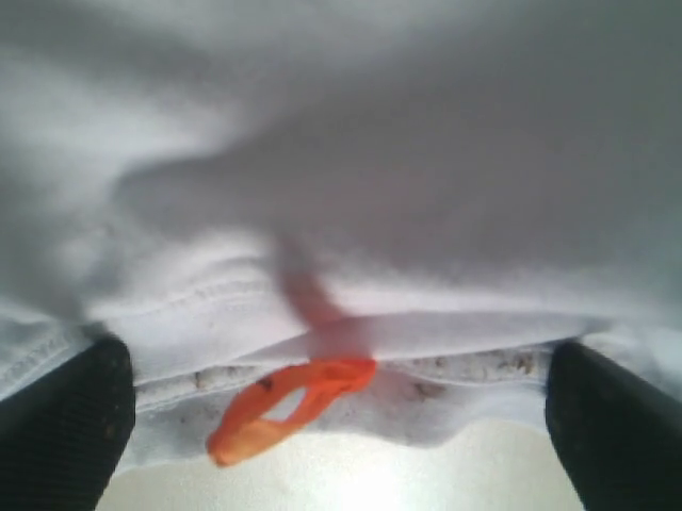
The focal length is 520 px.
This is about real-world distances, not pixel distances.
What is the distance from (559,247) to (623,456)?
38 mm

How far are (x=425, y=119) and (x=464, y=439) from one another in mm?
88

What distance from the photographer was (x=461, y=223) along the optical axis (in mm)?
98

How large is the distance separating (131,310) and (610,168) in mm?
96

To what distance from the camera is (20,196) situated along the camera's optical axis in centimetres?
9.8

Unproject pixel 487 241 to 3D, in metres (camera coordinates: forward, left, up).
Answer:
(0.099, -0.028, -0.001)

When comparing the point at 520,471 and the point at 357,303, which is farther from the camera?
the point at 520,471

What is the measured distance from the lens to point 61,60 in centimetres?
8.5

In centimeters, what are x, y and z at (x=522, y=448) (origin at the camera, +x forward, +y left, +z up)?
(13.9, -4.8, -5.6)

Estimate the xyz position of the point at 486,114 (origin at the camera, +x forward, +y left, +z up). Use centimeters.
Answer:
(9.0, -2.5, 2.1)

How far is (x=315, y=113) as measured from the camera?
0.299 feet

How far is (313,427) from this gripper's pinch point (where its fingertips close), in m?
0.013

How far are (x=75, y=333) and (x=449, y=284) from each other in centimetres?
8.0

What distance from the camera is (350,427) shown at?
11.8cm

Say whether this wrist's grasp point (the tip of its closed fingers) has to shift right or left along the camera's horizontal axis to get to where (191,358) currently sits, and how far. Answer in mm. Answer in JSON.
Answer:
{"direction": "left", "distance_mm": 34}

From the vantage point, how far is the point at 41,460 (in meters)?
0.086

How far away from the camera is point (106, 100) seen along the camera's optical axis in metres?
0.088

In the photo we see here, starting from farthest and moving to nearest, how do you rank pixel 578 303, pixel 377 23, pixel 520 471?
pixel 520 471
pixel 578 303
pixel 377 23

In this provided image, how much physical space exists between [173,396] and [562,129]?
0.329ft

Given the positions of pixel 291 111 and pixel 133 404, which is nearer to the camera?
pixel 291 111

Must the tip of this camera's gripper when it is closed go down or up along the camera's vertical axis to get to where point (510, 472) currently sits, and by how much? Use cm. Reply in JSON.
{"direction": "down", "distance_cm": 3.1}

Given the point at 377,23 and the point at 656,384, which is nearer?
the point at 377,23

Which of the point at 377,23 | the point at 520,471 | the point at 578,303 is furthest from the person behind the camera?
the point at 520,471

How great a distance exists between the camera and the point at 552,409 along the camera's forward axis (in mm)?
119

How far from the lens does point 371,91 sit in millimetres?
88

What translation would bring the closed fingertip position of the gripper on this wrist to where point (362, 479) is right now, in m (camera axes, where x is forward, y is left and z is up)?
(0.026, -0.005, -0.034)

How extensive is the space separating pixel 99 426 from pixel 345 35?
0.087 m
